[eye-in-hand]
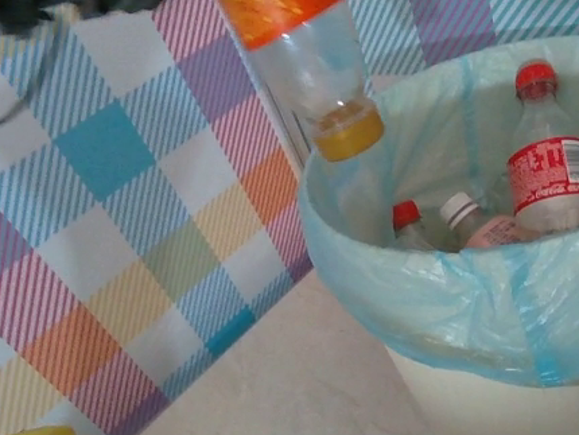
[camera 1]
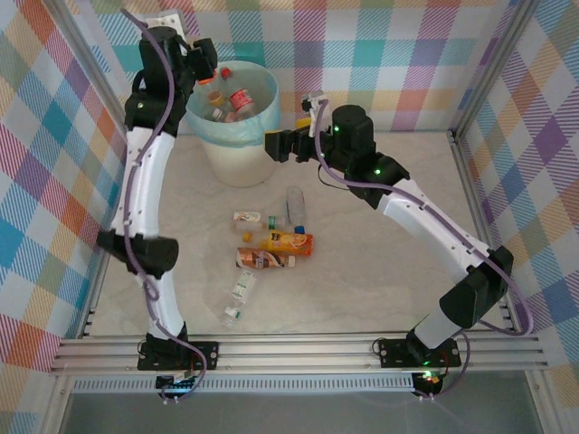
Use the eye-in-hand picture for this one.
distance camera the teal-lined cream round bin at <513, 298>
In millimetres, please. 247 mm.
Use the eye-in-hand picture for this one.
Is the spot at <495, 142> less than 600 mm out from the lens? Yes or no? Yes.
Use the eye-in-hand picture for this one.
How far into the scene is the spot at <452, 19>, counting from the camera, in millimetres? 499 mm.
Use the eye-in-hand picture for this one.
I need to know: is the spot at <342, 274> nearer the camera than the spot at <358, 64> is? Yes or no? No.
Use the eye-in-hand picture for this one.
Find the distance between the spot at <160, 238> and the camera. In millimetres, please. 707 mm.
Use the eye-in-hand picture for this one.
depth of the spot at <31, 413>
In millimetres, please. 644 mm.
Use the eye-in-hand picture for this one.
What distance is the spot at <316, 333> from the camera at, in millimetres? 683 mm.
